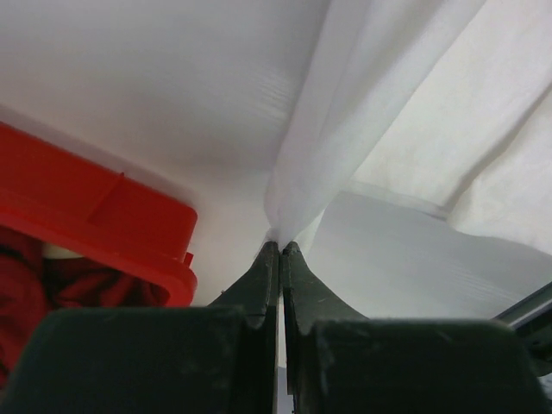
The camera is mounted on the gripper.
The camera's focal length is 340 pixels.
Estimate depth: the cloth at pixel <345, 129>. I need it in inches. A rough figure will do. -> 8 in.
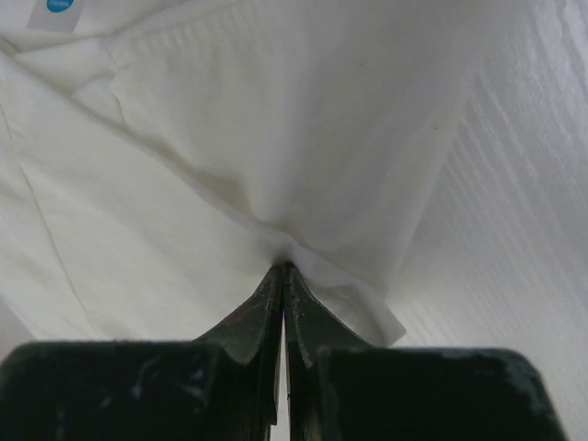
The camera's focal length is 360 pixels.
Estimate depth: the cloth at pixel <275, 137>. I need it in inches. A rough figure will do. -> 5 in.
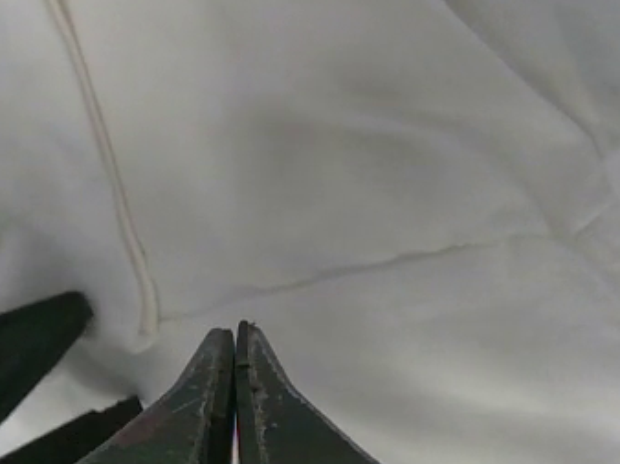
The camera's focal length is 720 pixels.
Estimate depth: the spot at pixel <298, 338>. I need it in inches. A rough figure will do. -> 7 in.
